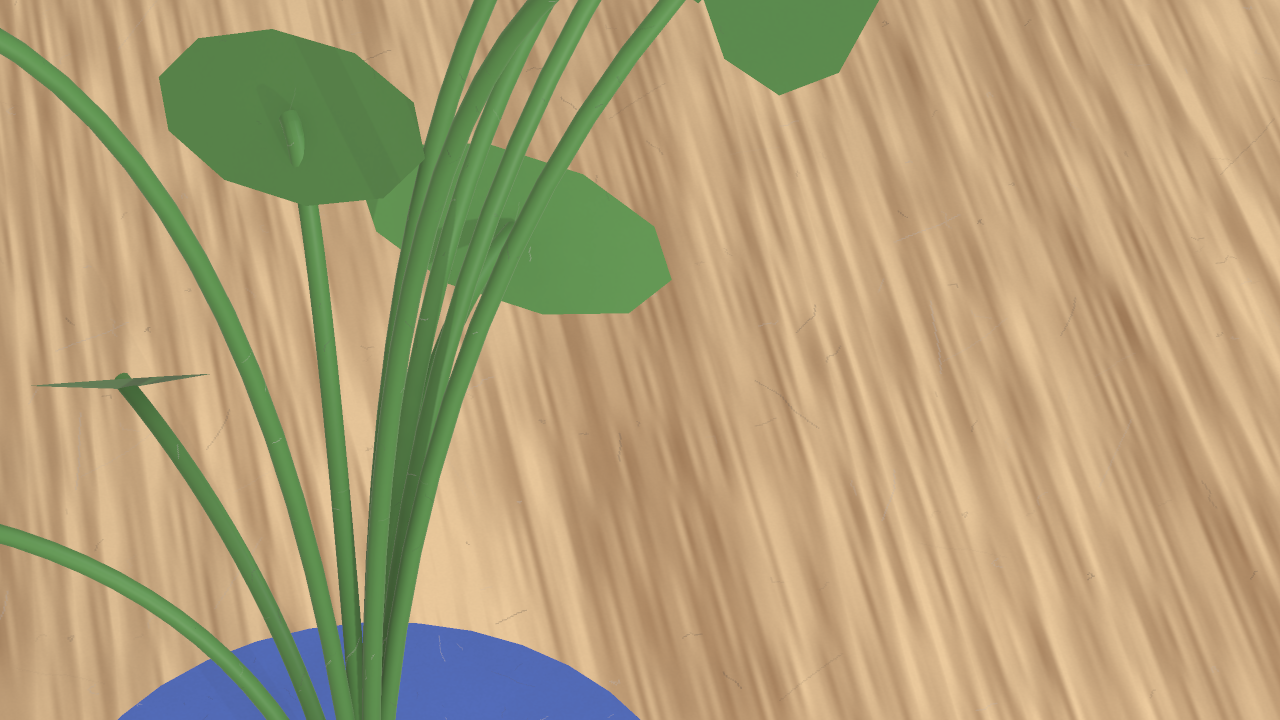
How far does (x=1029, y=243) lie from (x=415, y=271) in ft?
1.624

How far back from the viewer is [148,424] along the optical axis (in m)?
1.002

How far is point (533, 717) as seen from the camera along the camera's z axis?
40.18 inches

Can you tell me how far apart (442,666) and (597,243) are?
0.440 ft

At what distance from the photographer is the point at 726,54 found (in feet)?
2.470

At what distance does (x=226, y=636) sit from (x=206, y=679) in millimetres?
188

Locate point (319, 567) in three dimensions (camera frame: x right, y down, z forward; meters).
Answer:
(-0.064, 0.042, 0.925)

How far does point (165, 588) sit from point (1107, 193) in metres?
0.309

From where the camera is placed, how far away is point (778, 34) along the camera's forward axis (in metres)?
0.757

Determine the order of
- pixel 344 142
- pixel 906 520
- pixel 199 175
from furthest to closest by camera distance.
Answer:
pixel 199 175 → pixel 906 520 → pixel 344 142

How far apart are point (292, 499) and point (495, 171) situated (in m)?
0.084

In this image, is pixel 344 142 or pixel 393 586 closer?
pixel 344 142

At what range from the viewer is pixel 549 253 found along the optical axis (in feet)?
3.097

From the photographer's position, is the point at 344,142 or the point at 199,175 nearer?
the point at 344,142

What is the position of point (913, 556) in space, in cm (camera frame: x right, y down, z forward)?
(7.3, 5.3, 123.8)

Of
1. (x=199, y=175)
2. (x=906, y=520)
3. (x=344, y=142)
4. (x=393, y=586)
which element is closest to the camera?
(x=344, y=142)

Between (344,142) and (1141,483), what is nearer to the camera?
(344,142)

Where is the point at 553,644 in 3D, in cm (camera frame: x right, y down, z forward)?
(-2.3, 7.5, 121.4)

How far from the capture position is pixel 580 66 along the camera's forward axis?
1.394 meters

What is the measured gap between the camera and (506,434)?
1.274 meters

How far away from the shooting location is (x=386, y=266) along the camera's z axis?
1326mm

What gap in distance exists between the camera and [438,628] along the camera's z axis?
104.1cm

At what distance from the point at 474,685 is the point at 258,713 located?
0.048 metres
